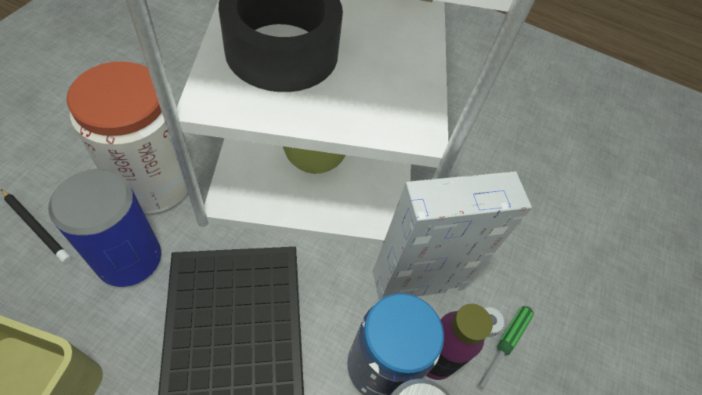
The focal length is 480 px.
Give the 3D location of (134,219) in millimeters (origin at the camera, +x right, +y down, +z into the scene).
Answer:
(-190, 20, 423)

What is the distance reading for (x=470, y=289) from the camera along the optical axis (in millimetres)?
533

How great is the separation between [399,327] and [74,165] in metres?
0.43

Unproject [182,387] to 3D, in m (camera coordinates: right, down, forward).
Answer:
(-0.151, 0.171, 0.432)

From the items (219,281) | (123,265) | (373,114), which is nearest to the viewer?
(373,114)

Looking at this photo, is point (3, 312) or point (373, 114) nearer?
point (373, 114)

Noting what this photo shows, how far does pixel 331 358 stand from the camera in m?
0.48

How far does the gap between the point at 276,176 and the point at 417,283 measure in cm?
20.7

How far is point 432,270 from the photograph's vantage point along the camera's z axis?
0.46m

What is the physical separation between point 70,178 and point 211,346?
19.7 centimetres

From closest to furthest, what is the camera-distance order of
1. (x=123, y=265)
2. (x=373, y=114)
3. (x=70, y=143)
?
(x=373, y=114)
(x=123, y=265)
(x=70, y=143)

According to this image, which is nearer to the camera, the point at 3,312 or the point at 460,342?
the point at 460,342

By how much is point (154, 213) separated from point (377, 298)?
0.869 feet

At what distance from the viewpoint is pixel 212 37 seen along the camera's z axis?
45.2cm

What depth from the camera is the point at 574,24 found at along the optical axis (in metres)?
2.04

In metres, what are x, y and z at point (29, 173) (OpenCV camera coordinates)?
(-0.366, -0.027, 0.548)

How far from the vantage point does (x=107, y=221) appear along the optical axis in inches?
15.60

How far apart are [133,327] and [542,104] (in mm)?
604

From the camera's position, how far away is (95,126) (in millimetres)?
414

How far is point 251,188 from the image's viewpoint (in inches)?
21.82

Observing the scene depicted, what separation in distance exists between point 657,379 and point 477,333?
0.863 feet

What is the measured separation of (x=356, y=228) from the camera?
1.777ft
